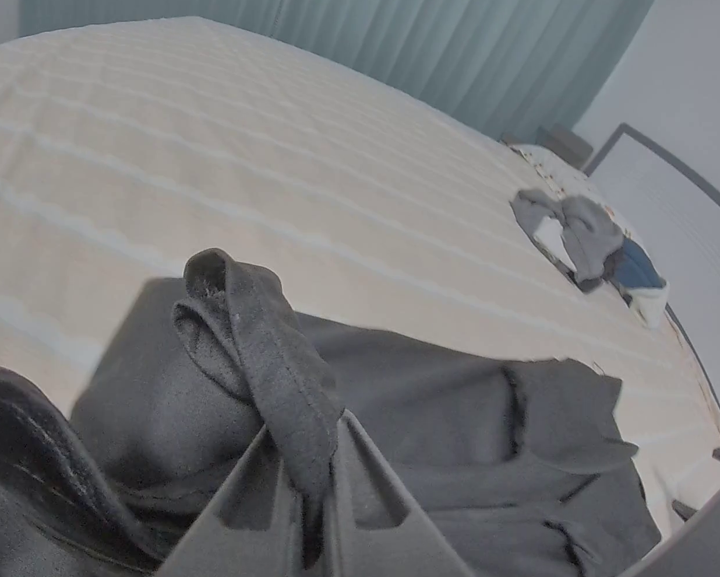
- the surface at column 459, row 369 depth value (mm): 212
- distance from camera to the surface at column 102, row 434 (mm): 94
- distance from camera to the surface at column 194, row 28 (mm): 651
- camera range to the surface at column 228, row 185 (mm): 243
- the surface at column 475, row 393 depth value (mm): 209
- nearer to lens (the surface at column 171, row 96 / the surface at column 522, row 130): surface at column 171, row 96
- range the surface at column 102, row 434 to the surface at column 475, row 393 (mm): 220
